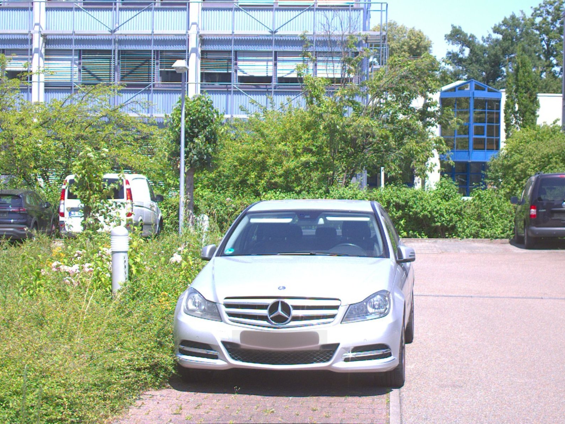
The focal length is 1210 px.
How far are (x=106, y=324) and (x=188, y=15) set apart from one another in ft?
123

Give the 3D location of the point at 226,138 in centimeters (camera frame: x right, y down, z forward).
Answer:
(-146, -188, 3133)

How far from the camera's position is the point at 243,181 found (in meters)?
35.4

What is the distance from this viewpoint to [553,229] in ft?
95.1

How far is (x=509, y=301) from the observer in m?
16.9

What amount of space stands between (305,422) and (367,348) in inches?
37.6

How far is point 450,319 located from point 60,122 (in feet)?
82.7

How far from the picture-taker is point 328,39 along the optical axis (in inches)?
1782

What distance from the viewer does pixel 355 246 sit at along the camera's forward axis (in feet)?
36.7

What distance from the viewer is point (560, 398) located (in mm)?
9114

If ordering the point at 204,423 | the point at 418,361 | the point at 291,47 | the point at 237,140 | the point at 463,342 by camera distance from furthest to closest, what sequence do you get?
the point at 291,47 → the point at 237,140 → the point at 463,342 → the point at 418,361 → the point at 204,423

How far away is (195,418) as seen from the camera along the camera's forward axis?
8.12m

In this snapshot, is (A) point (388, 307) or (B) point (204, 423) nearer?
(B) point (204, 423)

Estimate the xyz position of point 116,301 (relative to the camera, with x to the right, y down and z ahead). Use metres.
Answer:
(-1.46, 0.78, 10.69)

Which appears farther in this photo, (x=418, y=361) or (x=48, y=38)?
(x=48, y=38)

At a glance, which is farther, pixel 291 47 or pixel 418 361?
pixel 291 47

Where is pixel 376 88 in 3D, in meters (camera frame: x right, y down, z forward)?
(2.93, -3.81, 37.55)

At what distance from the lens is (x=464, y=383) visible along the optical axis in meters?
9.76

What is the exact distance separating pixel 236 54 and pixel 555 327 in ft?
128

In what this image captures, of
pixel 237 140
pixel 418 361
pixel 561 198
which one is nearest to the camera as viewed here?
pixel 418 361

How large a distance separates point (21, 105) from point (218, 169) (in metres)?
9.30

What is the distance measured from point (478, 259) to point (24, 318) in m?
18.3

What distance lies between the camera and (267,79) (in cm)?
5050
